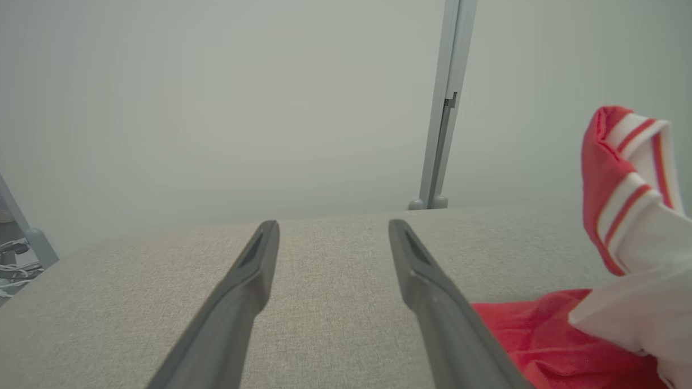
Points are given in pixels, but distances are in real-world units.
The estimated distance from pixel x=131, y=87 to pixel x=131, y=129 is 3 inches.
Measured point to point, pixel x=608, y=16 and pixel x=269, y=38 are 30 inches apart.
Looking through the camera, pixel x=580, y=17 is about 24 inches away.
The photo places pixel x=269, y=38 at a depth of 21 inches.
